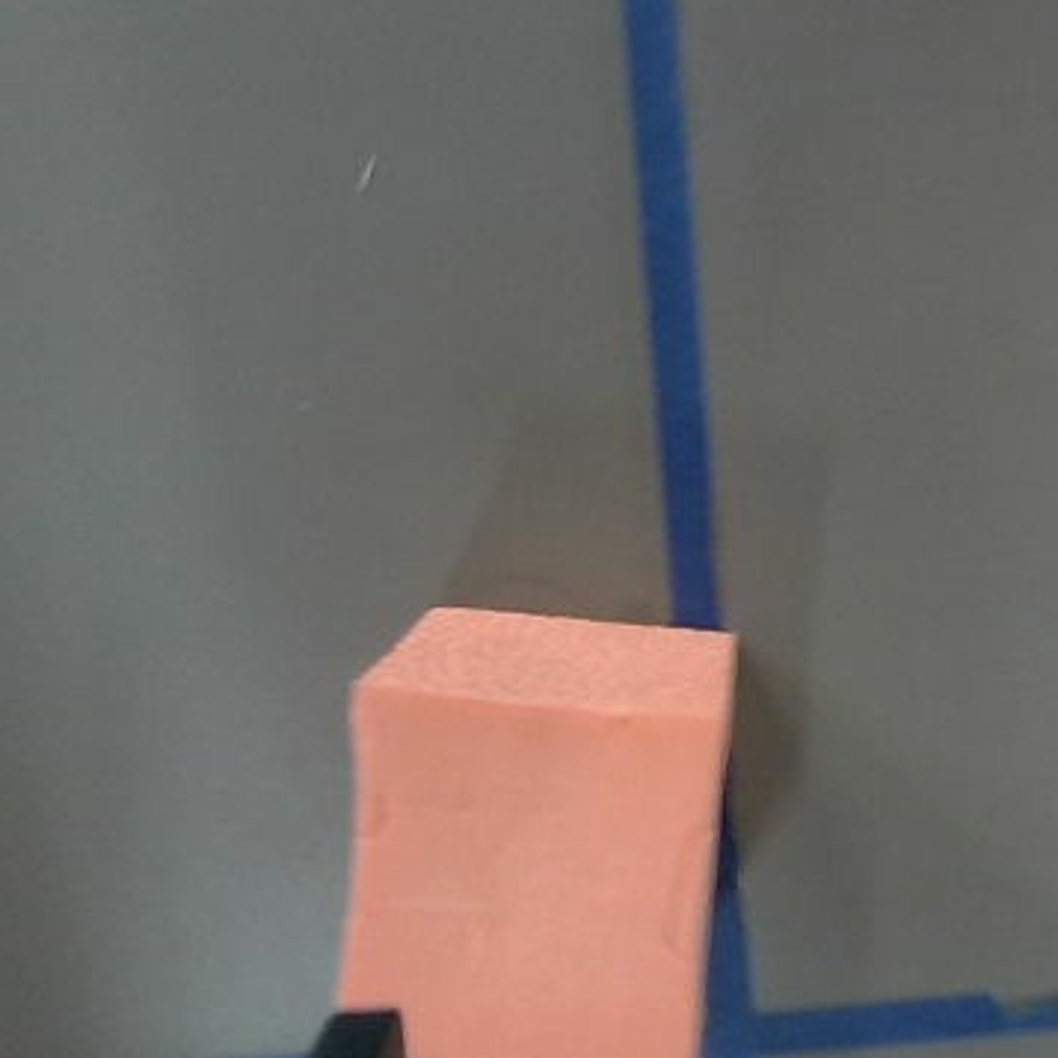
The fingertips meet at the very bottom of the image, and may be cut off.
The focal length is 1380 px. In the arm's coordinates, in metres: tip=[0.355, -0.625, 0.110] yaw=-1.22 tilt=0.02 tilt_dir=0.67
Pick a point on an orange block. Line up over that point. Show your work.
Orange block: pixel (540, 757)
Spot straight below the gripper: (782, 778)
Gap right in the picture ≈ -0.040 m
Gap up in the picture ≈ 0.020 m
Picture right, in the arm's axes = (cos(yaw), sin(yaw)) = (cos(-1.22), sin(-1.22)) = (0.344, -0.939)
Picture up, in the arm's axes = (-sin(yaw), cos(yaw)) = (0.939, 0.344)
Move = gap right · picture right + gap up · picture up = -0.040 · (0.344, -0.939) + 0.020 · (0.939, 0.344) = (0.005, 0.044) m
New position = tip + move = (0.355, -0.625) + (0.005, 0.044) = (0.360, -0.581) m
Distance to move = √(0.005² + 0.044²) = 0.044 m
Lined up before the move (within 0.02 m)? 0.044 ≥ 0.02, so no
